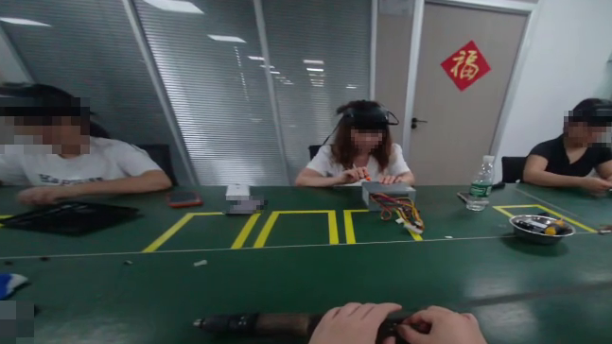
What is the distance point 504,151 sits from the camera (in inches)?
106.42

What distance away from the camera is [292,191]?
3.837 feet

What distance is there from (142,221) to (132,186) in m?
0.281

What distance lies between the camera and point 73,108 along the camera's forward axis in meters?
1.450

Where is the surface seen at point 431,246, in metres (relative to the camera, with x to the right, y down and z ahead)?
(0.291, 0.225, 0.629)

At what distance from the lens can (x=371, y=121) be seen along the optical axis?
3.932 feet

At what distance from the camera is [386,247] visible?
0.642 meters

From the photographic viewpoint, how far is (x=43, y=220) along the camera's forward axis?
3.159ft

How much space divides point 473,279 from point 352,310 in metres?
0.304

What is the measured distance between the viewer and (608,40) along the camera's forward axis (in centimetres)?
237.0

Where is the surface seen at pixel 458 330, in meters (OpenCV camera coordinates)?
(0.174, 0.247, 0.270)

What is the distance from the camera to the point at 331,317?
32.9cm

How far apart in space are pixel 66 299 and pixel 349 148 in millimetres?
990

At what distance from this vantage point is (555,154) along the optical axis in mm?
1266

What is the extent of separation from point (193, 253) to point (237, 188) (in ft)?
1.574

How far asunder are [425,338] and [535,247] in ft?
1.682

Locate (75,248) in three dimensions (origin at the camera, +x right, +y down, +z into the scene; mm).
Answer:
(-484, 233, 764)
